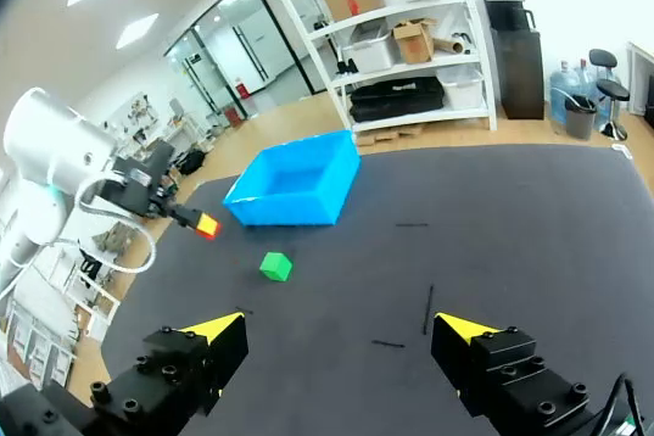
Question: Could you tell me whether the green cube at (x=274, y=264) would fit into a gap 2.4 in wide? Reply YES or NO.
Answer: YES

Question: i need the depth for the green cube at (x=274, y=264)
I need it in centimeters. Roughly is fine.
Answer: 36

